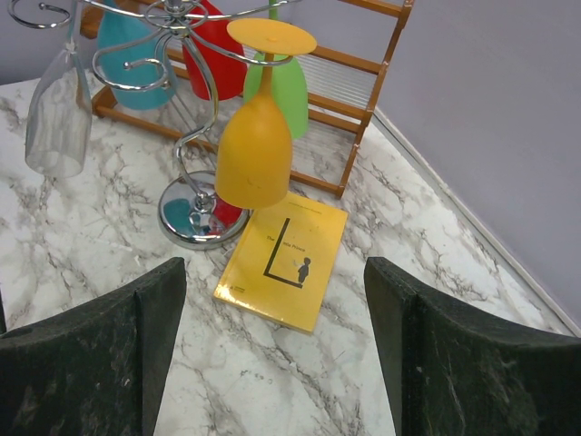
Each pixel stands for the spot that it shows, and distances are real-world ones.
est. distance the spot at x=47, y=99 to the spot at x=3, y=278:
313 millimetres
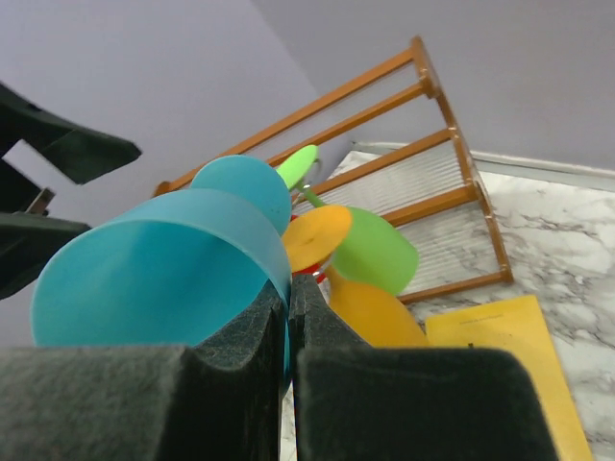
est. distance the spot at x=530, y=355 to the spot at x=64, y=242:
485 millimetres
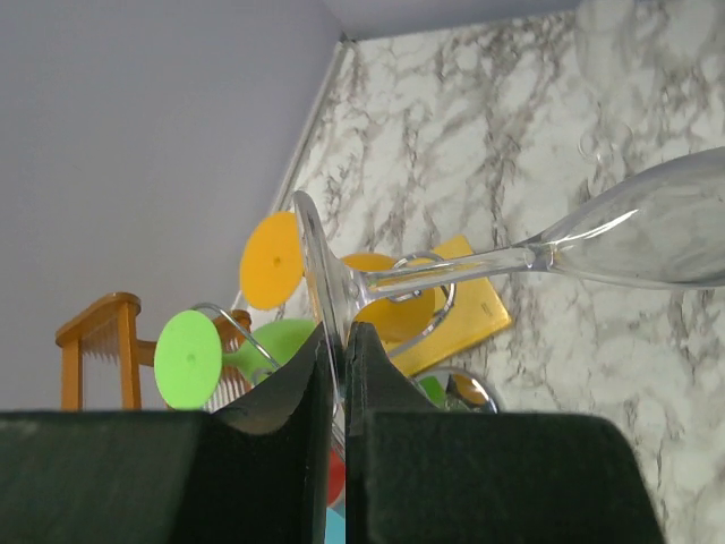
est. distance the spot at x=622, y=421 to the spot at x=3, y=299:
718 millimetres
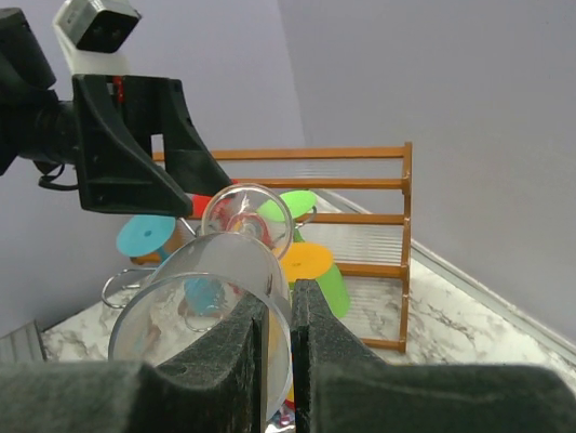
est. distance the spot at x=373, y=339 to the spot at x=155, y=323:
629 millimetres
